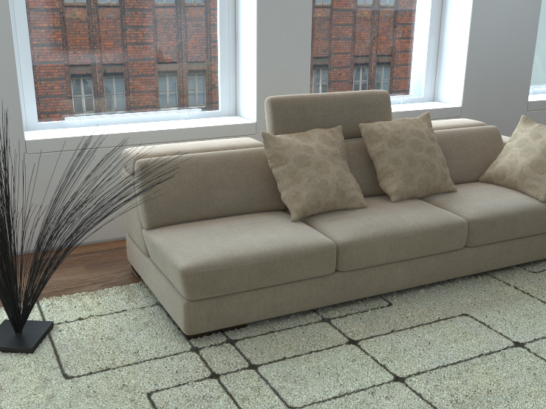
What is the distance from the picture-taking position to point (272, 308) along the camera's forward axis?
2.98m

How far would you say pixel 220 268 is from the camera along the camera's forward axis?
9.18ft

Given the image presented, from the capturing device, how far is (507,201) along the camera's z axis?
3638 mm

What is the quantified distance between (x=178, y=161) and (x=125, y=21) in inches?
51.9

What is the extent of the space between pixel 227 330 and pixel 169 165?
0.88 meters

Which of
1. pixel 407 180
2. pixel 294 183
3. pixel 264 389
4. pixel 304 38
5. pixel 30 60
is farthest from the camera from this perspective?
pixel 304 38

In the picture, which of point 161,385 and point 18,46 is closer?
point 161,385

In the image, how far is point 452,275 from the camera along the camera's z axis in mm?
3453

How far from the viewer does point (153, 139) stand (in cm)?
404

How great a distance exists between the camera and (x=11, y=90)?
361 centimetres

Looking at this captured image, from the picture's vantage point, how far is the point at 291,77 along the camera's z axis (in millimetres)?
4357

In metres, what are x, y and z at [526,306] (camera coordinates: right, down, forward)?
(1.24, 0.50, 3.22)

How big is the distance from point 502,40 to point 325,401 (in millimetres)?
3668

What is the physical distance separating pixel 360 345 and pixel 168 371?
2.73 ft

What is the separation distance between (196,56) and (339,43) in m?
1.11

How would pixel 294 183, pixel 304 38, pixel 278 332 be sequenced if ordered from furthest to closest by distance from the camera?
pixel 304 38 → pixel 294 183 → pixel 278 332

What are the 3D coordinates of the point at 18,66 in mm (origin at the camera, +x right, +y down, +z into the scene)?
(-1507, -816, 3898)

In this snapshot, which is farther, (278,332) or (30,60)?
(30,60)

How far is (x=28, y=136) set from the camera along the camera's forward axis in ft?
12.5

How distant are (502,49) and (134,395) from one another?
400 centimetres

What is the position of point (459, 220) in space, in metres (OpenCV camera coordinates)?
(0.96, 0.08, 3.39)

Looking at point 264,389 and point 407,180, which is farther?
point 407,180

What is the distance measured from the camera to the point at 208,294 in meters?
2.80
